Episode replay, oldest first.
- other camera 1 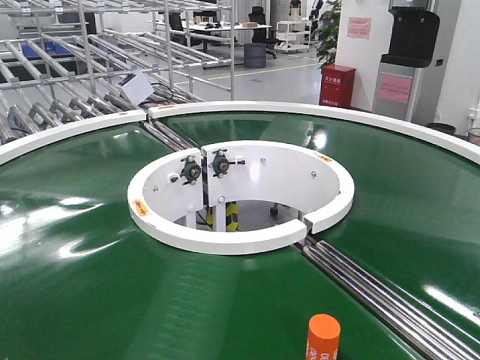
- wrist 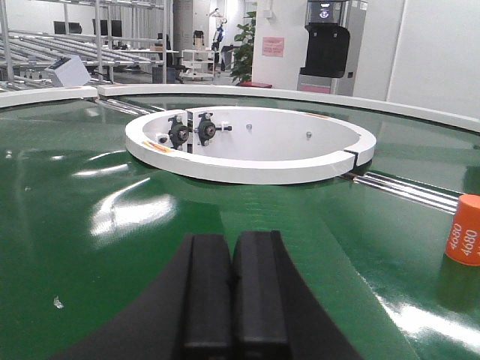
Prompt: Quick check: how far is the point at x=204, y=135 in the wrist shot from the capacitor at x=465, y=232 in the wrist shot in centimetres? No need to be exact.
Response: 77

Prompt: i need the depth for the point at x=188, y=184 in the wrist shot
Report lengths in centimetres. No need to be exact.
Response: 64

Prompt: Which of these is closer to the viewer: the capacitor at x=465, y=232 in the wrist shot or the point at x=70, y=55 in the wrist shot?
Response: capacitor at x=465, y=232 in the wrist shot

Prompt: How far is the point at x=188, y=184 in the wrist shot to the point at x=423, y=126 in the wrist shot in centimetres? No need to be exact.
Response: 95

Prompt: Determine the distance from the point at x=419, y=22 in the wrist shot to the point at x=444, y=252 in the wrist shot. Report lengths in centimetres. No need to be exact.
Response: 316

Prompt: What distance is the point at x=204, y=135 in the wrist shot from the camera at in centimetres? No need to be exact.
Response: 110

